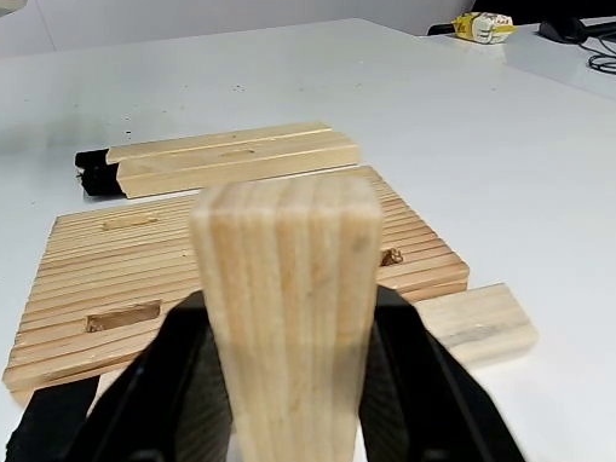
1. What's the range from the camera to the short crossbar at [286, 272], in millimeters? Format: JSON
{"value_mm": 65}
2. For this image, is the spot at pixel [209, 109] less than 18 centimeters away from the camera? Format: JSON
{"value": false}
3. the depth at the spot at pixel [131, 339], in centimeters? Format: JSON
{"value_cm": 16.0}
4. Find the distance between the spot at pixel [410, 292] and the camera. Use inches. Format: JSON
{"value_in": 7.0}
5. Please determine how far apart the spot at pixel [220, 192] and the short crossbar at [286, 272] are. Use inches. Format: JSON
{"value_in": 0.7}
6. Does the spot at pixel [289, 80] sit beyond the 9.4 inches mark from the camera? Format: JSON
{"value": true}
